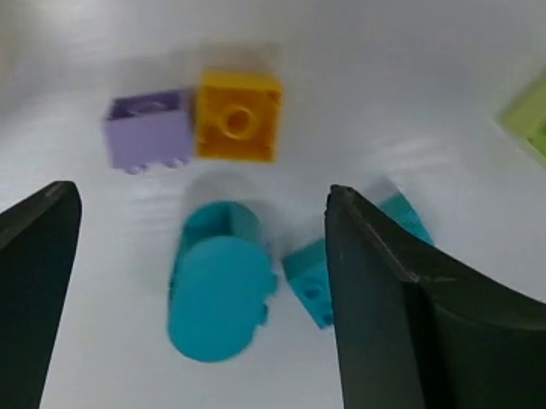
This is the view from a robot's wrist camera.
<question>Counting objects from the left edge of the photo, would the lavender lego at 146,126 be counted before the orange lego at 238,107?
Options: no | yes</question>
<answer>yes</answer>
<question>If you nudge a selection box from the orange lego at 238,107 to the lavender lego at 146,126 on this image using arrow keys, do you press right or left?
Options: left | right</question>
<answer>left</answer>
